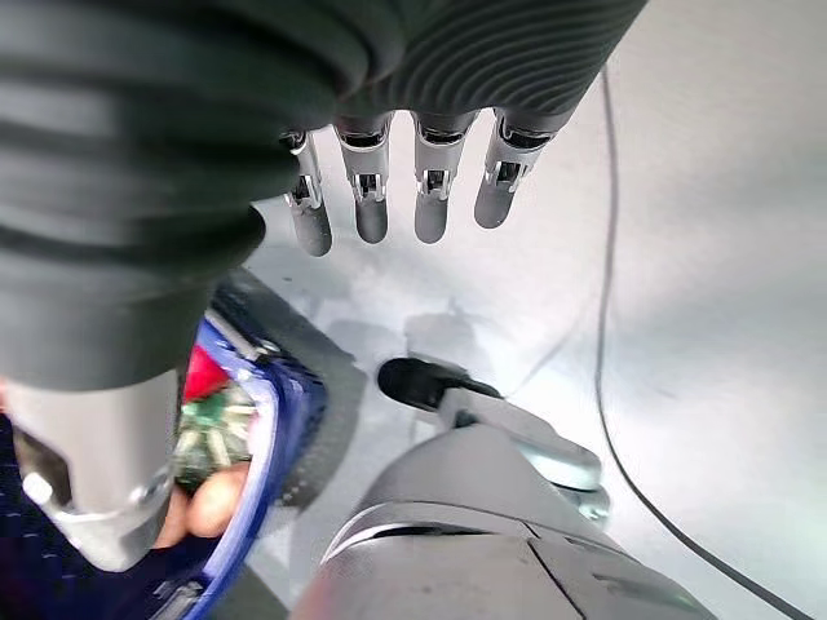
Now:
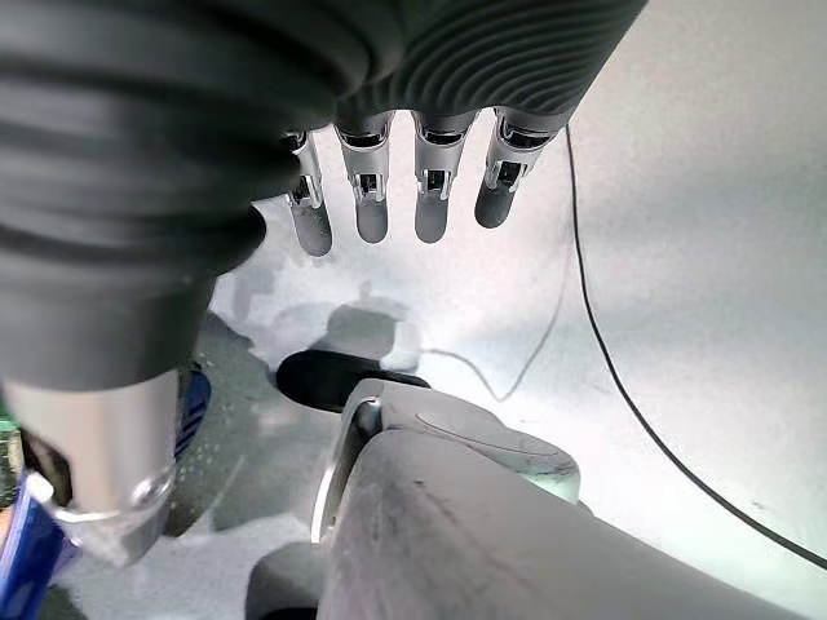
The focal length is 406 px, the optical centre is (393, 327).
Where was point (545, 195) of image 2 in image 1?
[607, 216]
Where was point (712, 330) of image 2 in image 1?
[786, 333]
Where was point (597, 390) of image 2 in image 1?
[661, 394]
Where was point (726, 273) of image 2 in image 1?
[800, 276]
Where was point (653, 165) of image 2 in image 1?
[716, 179]
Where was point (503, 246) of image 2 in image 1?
[567, 264]
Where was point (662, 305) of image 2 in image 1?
[730, 311]
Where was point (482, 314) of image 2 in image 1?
[549, 326]
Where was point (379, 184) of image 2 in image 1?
on the gripper
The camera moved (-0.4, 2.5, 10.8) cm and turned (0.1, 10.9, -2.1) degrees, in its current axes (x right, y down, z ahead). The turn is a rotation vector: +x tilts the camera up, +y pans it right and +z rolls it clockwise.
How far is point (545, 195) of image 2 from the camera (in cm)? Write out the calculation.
Match in image 1: (607, 216)
Lens distortion: small
Corrected for the turn = (607, 216) rotated by (-0.1, -10.9, 2.1) degrees = (520, 231)
Parallax in y = 231 - 195 = 36 px
Pixels from centre = 231 - 327 = -96 px
Depth = (focal length * move down - pixels from centre * move ahead) / parallax = (406 * 2.5 - (-96) * 10.8) / 36 = (1015 - (-1036.8)) / 36 = 2051.8 / 36 = 57.0 cm
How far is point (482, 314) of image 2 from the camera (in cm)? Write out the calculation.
Match in image 1: (549, 326)
Lens distortion: small
Corrected for the turn = (549, 326) rotated by (-0.1, -10.9, 2.1) degrees = (465, 331)
Parallax in x = 465 - 482 = -17 px
Pixels from centre = 465 - 393 = 72 px
Depth = (focal length * move right - pixels from centre * move ahead) / parallax = (406 * (-0.4) - 72 * 10.8) / (-17) = (-162.4 - 777.6) / (-17) = -940 / (-17) = 55.3 cm
